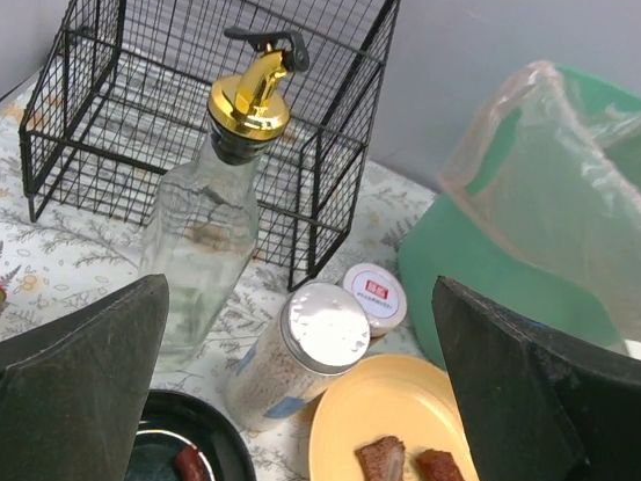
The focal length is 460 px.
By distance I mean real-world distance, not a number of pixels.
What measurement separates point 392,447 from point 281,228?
0.804 ft

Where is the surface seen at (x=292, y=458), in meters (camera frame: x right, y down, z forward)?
(-0.023, 0.177, 0.371)

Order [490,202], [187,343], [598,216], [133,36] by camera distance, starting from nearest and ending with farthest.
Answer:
[598,216] → [187,343] → [490,202] → [133,36]

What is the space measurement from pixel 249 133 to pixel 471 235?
0.931ft

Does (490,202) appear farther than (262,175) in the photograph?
No

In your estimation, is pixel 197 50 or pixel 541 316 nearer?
pixel 541 316

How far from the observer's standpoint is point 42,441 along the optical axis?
0.078 m

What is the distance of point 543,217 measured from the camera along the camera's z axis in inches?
12.90

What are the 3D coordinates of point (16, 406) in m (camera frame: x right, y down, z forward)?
(-0.049, 0.027, 0.071)

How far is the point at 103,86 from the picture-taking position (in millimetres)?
513

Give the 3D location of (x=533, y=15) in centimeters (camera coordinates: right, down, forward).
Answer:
(22.1, -23.3, 47.1)

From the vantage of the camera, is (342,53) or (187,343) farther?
(342,53)

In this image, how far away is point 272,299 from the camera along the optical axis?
1.476 ft

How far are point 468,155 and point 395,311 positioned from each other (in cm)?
14.5

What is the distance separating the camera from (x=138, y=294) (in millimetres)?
124

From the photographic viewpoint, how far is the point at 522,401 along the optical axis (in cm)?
9.2

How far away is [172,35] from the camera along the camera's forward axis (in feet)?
1.805

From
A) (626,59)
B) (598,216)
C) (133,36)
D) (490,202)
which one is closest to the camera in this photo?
(598,216)

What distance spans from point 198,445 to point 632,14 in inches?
22.48

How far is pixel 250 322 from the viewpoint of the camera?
1.397 feet

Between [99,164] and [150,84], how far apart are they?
0.498ft

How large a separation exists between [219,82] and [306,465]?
0.312 metres

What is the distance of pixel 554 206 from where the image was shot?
1.046 feet
